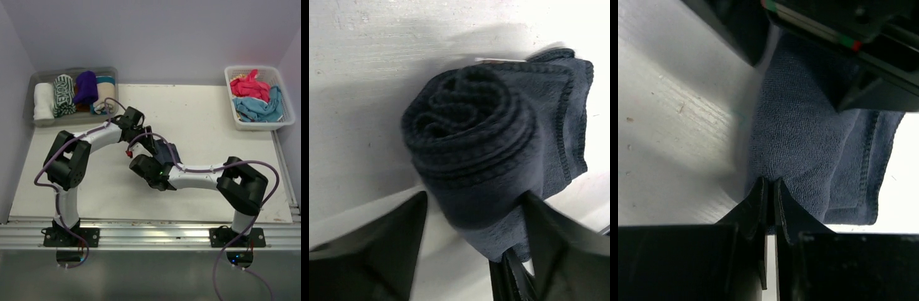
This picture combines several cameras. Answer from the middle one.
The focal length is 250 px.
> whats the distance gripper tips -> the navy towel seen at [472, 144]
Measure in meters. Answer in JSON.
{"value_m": 0.052}
